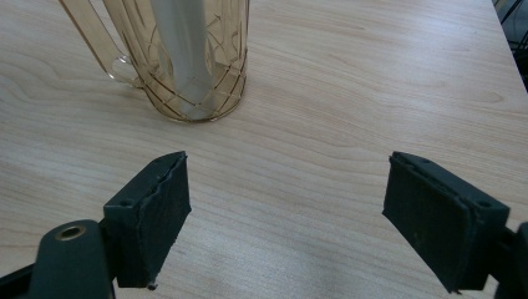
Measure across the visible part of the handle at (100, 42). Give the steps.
Physical size ≈ 1.5 cm
Endpoints: (91, 50), (110, 36)
Apparent size = sqrt((110 - 91)^2 + (50 - 36)^2) = 24 px
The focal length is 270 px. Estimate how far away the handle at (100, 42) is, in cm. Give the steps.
Depth = focal length * physical size / apparent size = 270 * 1.5 / 24 = 16.9 cm
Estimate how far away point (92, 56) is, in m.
0.221
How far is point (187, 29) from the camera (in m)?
0.135
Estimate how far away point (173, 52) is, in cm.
14.4
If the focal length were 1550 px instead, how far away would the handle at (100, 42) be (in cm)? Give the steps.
Depth = focal length * physical size / apparent size = 1550 * 1.5 / 24 = 96.9 cm
